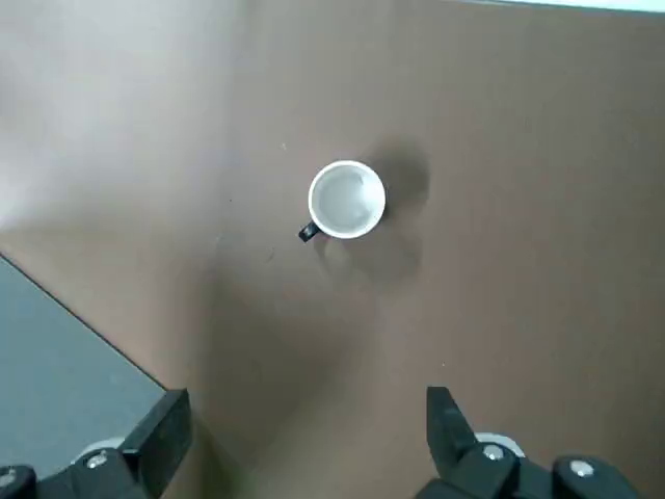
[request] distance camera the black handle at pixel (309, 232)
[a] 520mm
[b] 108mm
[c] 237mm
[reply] a
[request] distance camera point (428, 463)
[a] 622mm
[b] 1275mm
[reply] a
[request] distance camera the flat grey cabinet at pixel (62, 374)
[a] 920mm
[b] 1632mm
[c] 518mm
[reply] c
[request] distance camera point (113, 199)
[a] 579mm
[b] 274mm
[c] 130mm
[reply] a
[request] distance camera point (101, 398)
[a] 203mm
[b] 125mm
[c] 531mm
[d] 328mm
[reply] c
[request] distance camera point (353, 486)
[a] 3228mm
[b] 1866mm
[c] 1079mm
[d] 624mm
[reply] d
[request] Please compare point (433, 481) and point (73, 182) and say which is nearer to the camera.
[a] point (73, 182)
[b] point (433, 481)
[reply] b
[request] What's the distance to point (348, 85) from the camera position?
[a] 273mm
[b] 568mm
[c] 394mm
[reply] b
